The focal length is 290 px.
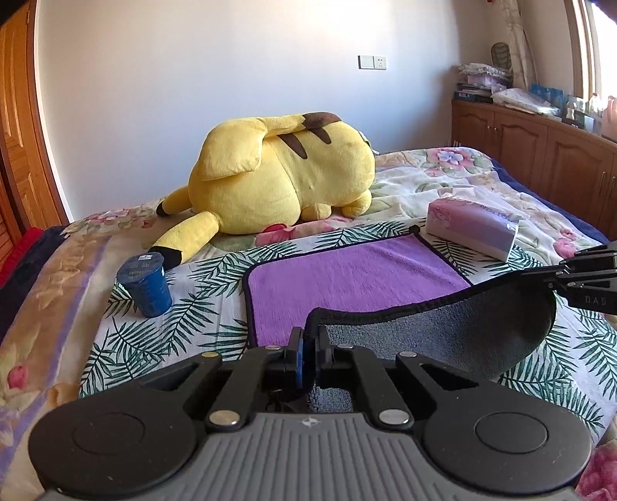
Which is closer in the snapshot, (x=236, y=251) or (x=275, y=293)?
(x=275, y=293)

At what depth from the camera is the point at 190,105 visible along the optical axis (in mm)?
1212

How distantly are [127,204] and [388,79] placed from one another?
66.07 inches

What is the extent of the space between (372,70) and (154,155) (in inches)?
51.08

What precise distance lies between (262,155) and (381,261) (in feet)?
0.968

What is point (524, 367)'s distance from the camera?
226 mm

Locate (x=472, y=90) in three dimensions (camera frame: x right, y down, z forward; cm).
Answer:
(99.3, -109.3, 131.8)

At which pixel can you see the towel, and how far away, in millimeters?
(347, 277), 374 millimeters

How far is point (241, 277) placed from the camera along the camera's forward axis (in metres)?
0.395

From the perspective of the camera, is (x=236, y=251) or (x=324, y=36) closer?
(x=236, y=251)

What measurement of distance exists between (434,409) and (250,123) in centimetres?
54.3

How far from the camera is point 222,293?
0.370m

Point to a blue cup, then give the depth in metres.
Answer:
(147, 284), 0.308 metres

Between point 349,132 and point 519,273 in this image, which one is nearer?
point 519,273

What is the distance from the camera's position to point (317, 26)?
1.125m

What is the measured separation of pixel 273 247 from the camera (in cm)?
45.7

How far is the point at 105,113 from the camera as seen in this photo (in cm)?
106.9

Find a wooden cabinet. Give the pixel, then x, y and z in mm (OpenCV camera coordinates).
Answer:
(540, 150), at (1125, -574, 990)

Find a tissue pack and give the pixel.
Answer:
(474,227)

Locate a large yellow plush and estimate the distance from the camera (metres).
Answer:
(278,177), 0.512 metres

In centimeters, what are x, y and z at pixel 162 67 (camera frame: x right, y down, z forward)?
(-75.6, -101.6, 104.6)

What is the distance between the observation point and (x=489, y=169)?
81.1 centimetres
